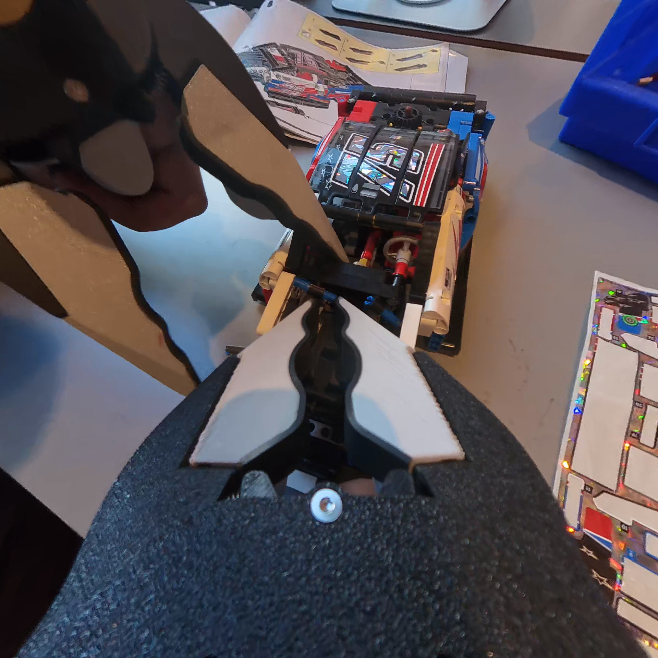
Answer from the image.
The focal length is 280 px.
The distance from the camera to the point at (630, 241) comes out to 21 cm.
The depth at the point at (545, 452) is 15 cm.
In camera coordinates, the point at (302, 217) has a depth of 13 cm.
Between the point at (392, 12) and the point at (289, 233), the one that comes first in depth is the point at (289, 233).
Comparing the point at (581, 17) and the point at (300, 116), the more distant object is the point at (581, 17).
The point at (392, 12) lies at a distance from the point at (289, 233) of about 44 cm.
